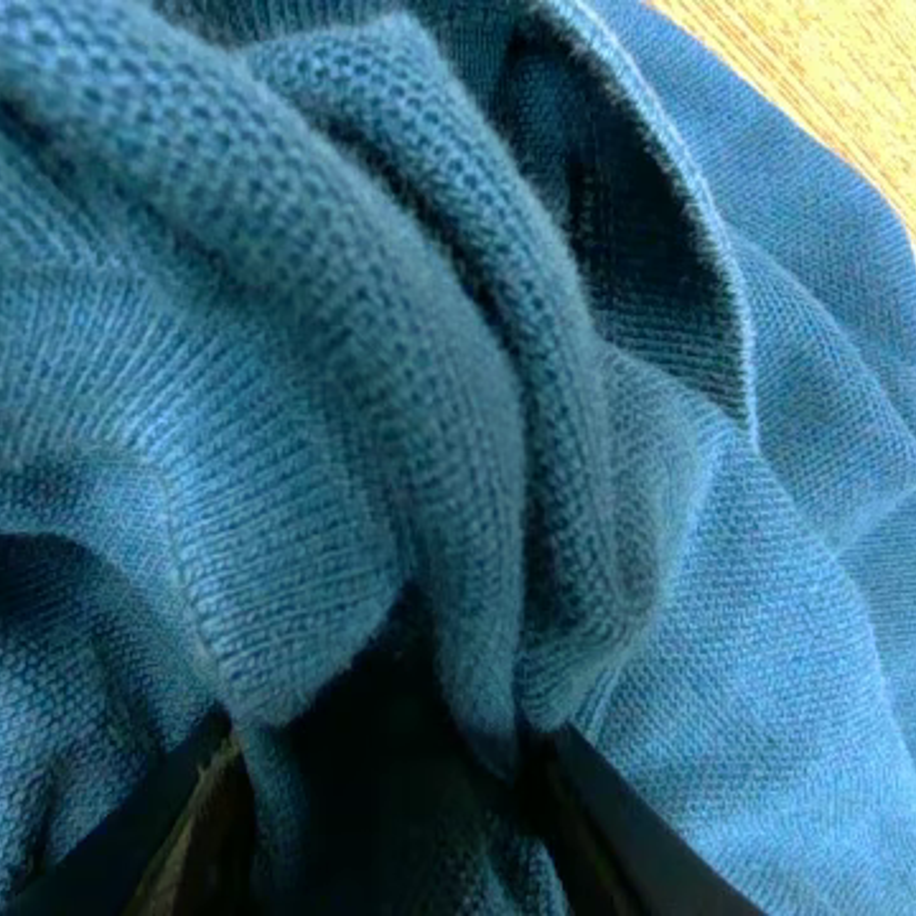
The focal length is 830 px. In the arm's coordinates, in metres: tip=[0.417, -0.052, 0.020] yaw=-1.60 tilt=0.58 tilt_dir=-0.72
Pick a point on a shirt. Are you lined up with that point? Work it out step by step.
Shirt: pixel (393, 586)
Going straight down, the gripper lands at: (385, 751)
Offset right in the picture ~ -0.004 m
Offset up in the picture ~ 0.021 m
Picture right, in the arm's axes = (cos(yaw), sin(yaw)) = (cos(-1.60), sin(-1.60)) = (-0.029, -1.000)
Picture up, in the arm's axes = (-sin(yaw), cos(yaw)) = (1.000, -0.029)
Move = offset right * picture right + offset up * picture up = -0.004 * (-0.029, -1.000) + 0.021 * (1.000, -0.029) = (0.021, 0.003) m
Target = tip + move = (0.417, -0.052) + (0.021, 0.003) = (0.438, -0.049) m
Distance to move = sqrt(0.021**2 + 0.003**2) = 0.021 m
Lined up (within 0.02 m)? 0.021 >= 0.02, so no
